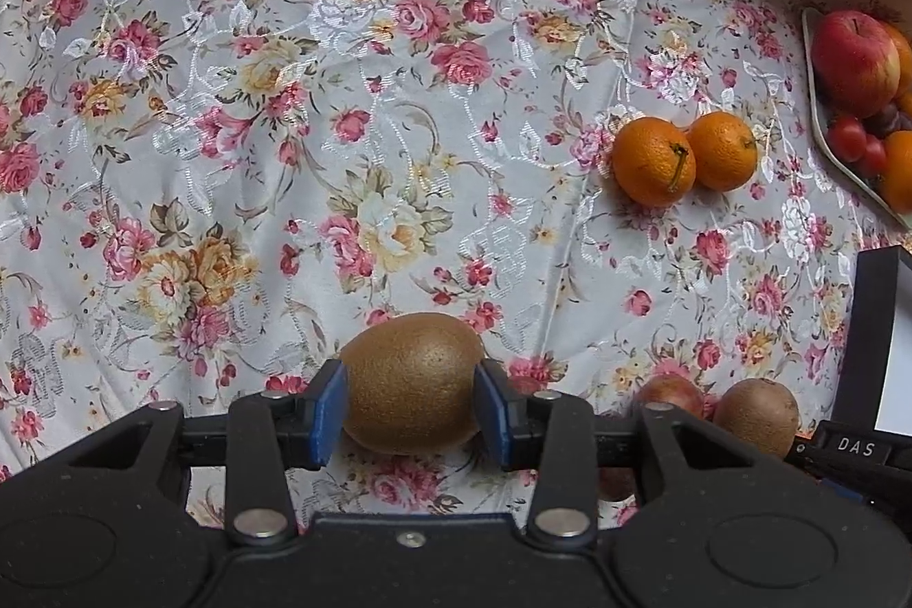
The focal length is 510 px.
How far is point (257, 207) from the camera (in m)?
0.197
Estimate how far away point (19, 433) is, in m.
0.170
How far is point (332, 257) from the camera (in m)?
0.209
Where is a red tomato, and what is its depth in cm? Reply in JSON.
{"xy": [846, 137], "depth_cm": 25.8}
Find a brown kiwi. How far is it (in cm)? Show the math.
Position in the image: (410, 367)
Opposite edges: (409, 314), (418, 452)
Span in the image = √((418 − 409)² + (452 − 314)²) = 138 px
True span ≈ 4.9 cm
Depth = focal length × true span ÷ span in the image = 510 × 4.9 ÷ 138 = 18.1 cm
